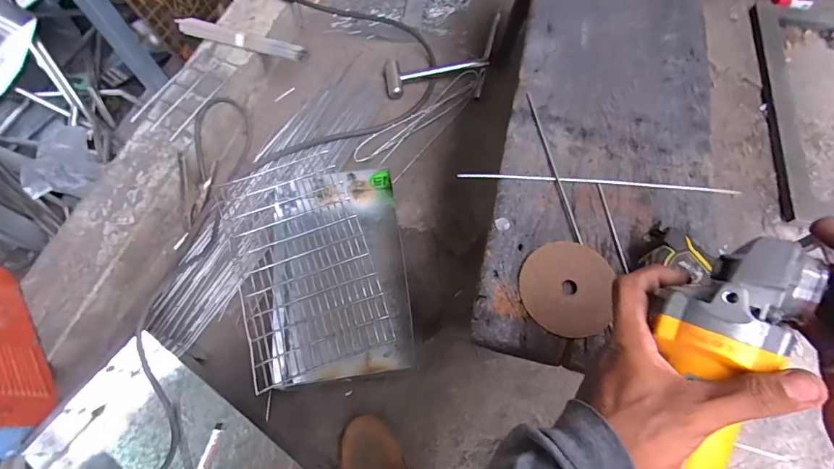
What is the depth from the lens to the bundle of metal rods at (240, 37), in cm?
99.2
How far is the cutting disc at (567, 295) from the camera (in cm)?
42.5
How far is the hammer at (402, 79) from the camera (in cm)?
104.9
